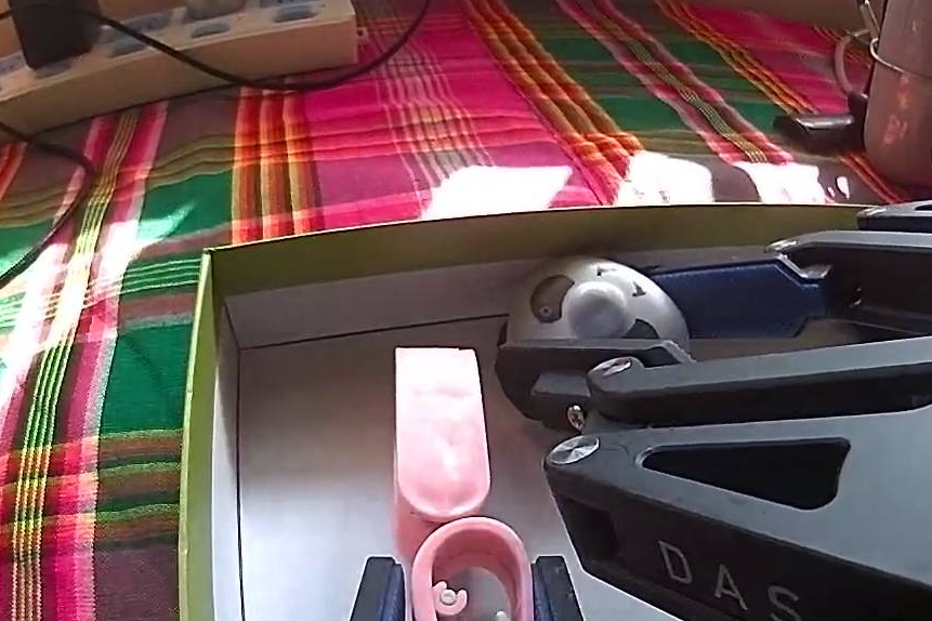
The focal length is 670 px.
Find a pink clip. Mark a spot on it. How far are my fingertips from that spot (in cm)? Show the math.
Where the fingertips would meet: pixel (460, 582), depth ≈ 13.1 cm
Pink clip: pixel (441, 412), depth ≈ 13.1 cm
Ahead = object depth - fingertip depth = 13.1 - 13.1 = 0.0 cm
Right of the fingertips ≈ -0.4 cm
Down from the fingertips ≈ -3.4 cm
Straight-line distance = √(ahead² + right² + down²) = √(0.0² + (-0.4)² + (-3.4)²) = 3.4 cm
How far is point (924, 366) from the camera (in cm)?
6.6
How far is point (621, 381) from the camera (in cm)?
10.1
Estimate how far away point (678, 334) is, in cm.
15.1
